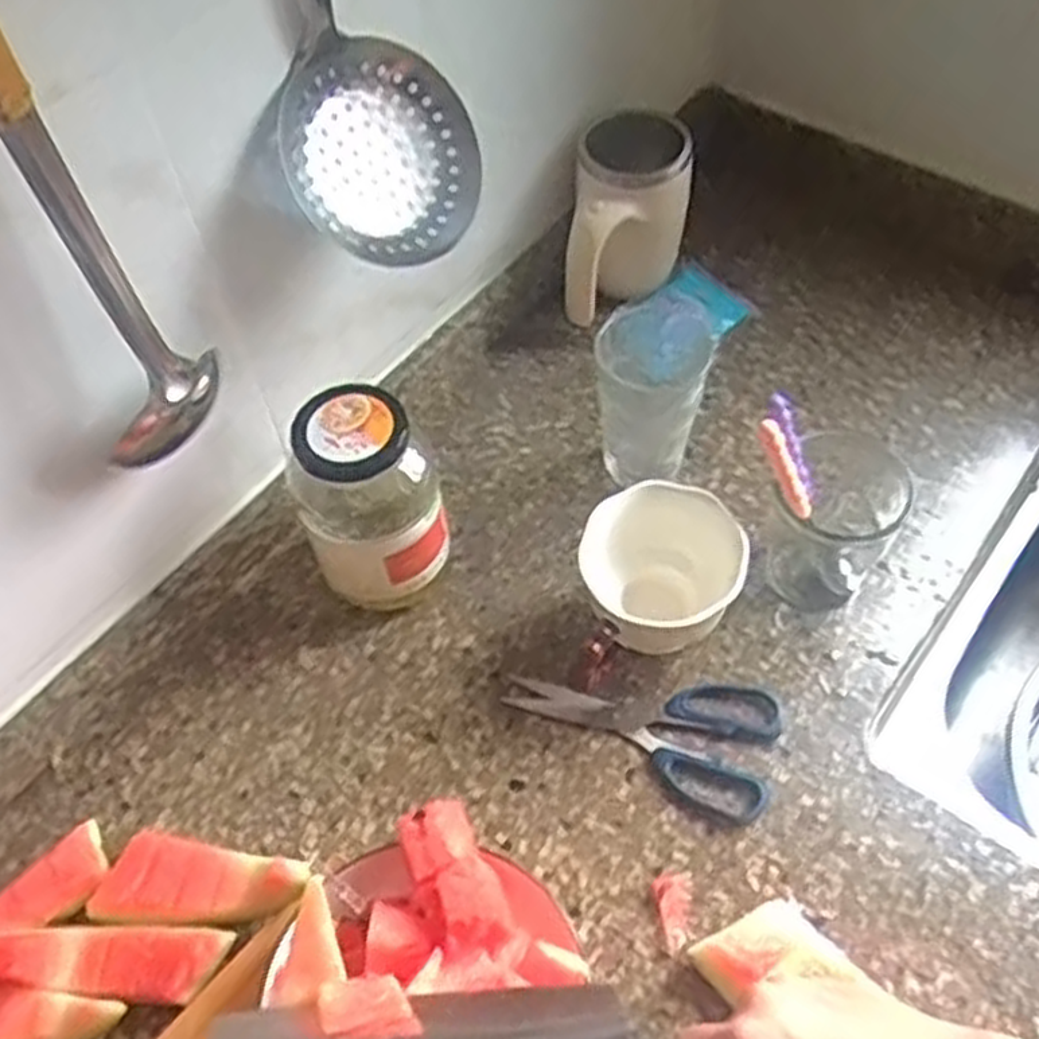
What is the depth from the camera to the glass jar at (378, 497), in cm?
67.5
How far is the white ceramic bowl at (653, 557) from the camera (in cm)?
67.5
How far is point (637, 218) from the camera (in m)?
0.777
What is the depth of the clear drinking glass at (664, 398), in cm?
73.8
